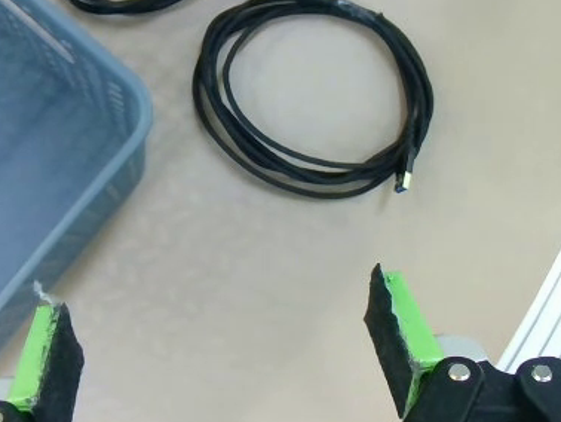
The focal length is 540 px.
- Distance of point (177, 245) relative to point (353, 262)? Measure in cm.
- Around 12.4 cm
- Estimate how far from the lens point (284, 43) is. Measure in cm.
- Around 38.4 cm
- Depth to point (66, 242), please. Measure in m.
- Around 0.265 m
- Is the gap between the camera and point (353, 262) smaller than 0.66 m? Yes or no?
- Yes
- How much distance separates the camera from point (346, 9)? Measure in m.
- Around 0.381 m
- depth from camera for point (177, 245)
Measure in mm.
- Around 360 mm
